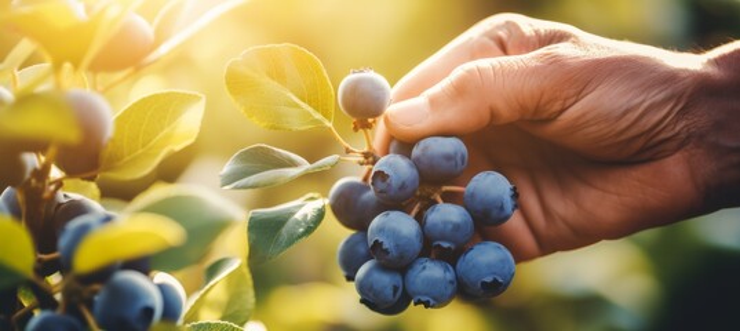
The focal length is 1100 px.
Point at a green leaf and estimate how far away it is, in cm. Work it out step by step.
Position in the image: (268, 167)
Edge pixels: (221, 173), (338, 160)
Apparent size = √((338 − 221)² + (173 − 160)²) = 118 px
True size ≈ 3.7 cm
Depth = focal length × true size ÷ apparent size = 1100 × 3.7 ÷ 118 = 34.5 cm
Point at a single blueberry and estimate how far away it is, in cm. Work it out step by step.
Position in the image: (394, 239)
Edge pixels: (383, 213), (405, 265)
Apparent size = √((405 − 383)² + (265 − 213)²) = 56 px
True size ≈ 1.8 cm
Depth = focal length × true size ÷ apparent size = 1100 × 1.8 ÷ 56 = 35.4 cm
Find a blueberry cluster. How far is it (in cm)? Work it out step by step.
Position in the image: (422, 229)
Edge pixels: (342, 242), (511, 214)
Apparent size = √((511 − 342)² + (242 − 214)²) = 171 px
True size ≈ 5.7 cm
Depth = focal length × true size ÷ apparent size = 1100 × 5.7 ÷ 171 = 36.7 cm
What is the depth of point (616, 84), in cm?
47.9
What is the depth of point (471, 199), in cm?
36.8
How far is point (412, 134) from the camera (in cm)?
39.3
